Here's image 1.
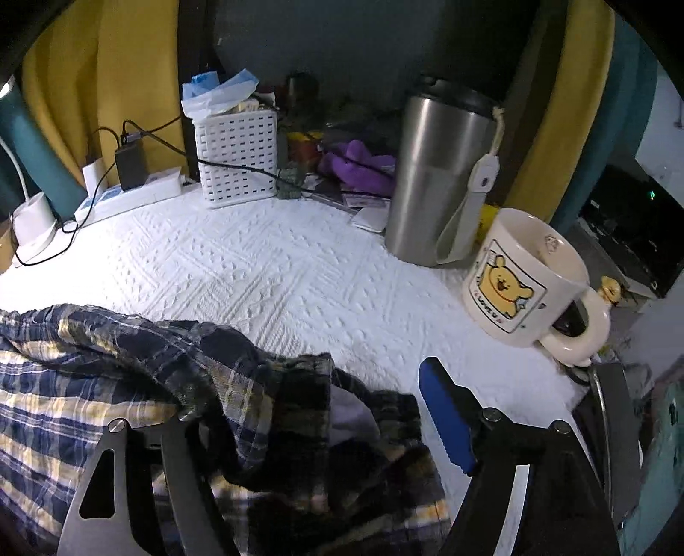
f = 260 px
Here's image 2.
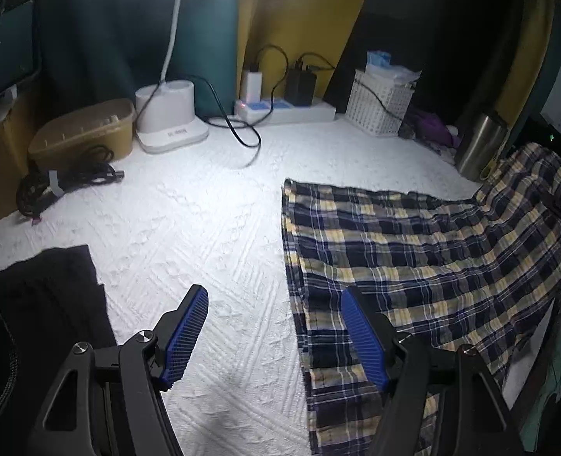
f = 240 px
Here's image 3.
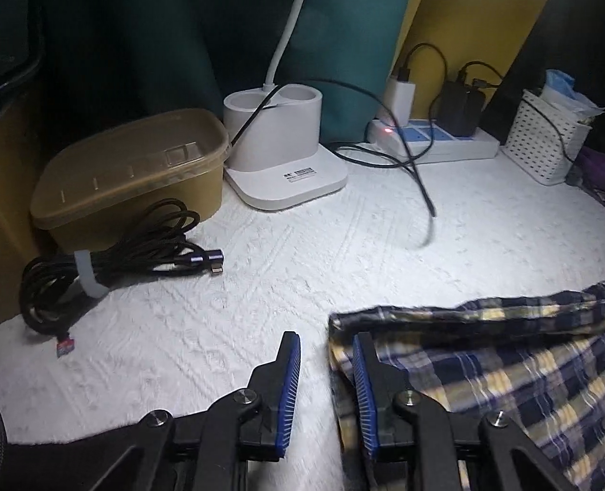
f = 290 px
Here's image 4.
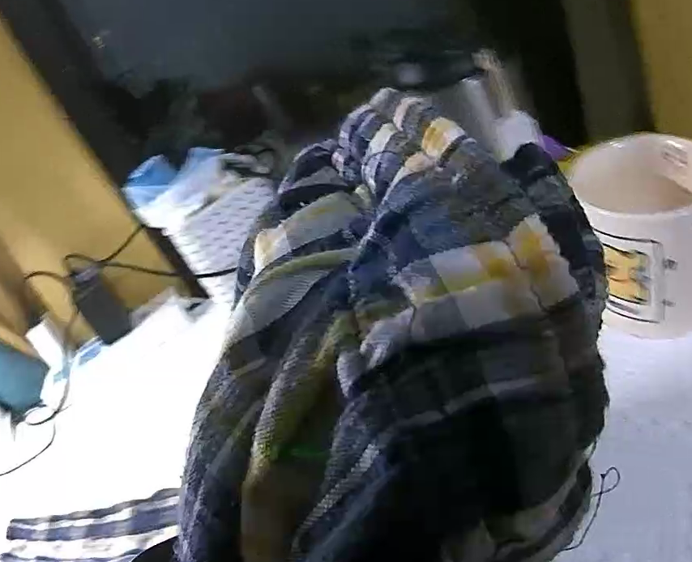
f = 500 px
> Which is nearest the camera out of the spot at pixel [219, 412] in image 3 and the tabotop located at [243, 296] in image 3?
spot at pixel [219, 412] in image 3
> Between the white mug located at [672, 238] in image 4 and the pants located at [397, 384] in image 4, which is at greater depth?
white mug
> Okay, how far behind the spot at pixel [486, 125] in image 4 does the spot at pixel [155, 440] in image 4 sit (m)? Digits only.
0.101
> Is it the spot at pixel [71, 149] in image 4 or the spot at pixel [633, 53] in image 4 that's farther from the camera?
spot at pixel [633, 53] in image 4
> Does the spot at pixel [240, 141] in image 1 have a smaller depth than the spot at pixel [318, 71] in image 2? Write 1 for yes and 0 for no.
1
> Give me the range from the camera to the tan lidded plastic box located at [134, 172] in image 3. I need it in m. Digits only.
0.169
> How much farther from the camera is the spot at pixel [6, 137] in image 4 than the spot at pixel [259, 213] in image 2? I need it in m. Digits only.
0.142
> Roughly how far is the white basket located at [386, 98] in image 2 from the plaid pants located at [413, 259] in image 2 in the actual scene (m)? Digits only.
0.308
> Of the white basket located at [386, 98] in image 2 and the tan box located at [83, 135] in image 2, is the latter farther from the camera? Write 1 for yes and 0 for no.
0
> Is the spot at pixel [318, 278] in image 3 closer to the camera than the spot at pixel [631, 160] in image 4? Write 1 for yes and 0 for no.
1
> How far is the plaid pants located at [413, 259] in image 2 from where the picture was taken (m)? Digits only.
0.210
